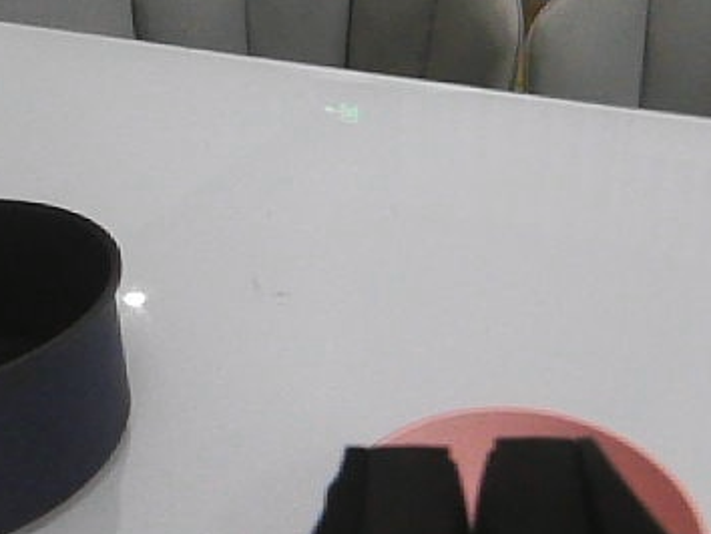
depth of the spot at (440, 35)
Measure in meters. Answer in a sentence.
From the viewpoint of this photo, the spot at (440, 35) is 1.156 meters away.
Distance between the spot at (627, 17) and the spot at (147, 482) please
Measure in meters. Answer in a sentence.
The vector from the spot at (627, 17) to the spot at (147, 482) has a length of 0.829 meters.
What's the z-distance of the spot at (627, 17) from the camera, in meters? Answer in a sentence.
In this image, the depth of the spot at (627, 17) is roughly 1.081 meters.
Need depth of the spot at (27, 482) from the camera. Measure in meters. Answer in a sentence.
The range from the camera to the spot at (27, 482) is 0.423 meters.
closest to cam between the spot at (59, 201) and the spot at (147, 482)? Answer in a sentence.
In this photo, of the spot at (59, 201) and the spot at (147, 482), the one closer to the camera is the spot at (147, 482).
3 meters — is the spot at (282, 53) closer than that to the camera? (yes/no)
Yes.
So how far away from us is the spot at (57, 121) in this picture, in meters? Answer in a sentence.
Looking through the camera, the spot at (57, 121) is about 0.850 meters away.
